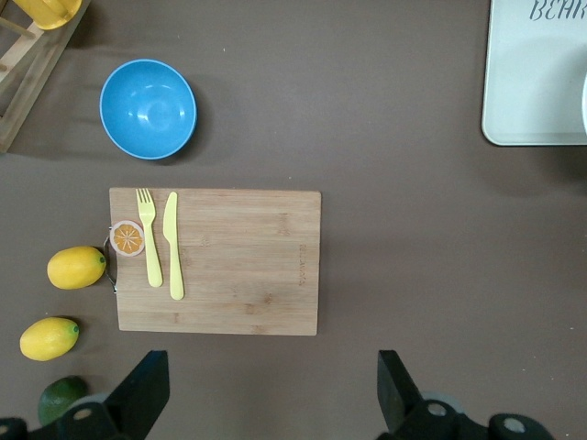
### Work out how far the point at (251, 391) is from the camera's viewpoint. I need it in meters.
roughly 0.614 m

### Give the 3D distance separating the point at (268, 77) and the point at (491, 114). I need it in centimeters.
roughly 34.2 cm

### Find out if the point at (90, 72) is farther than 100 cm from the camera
no

